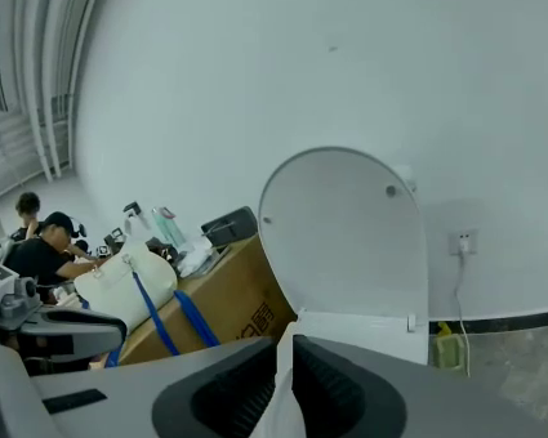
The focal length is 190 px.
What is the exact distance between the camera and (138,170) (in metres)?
1.206

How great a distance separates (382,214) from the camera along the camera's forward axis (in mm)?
309

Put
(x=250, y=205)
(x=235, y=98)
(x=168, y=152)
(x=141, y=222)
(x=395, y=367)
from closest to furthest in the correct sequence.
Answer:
(x=395, y=367), (x=235, y=98), (x=250, y=205), (x=168, y=152), (x=141, y=222)

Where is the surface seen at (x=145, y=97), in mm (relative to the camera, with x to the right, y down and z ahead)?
(-679, -661, 852)

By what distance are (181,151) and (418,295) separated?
1.040 m

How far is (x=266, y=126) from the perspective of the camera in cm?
60.5

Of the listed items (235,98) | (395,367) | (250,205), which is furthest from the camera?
(250,205)

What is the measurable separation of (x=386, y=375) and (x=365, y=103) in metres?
0.549

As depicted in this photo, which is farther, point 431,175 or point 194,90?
point 194,90

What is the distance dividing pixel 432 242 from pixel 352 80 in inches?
19.62

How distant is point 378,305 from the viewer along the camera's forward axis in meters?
0.363

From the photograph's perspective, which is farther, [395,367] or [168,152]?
[168,152]

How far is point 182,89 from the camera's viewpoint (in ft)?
2.326

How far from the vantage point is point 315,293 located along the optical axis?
1.497ft

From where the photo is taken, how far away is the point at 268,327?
58.2 cm

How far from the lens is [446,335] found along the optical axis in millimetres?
463

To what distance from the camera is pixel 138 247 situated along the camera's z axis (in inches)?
17.86

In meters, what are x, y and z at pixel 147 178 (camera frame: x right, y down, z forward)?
(-0.844, -0.287, 1.175)

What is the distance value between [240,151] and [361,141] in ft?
1.376

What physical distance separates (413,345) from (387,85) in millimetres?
583

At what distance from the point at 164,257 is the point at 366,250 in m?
0.595

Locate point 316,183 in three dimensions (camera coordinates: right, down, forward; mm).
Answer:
(81, -68, 364)

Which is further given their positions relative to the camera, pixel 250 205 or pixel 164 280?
pixel 250 205
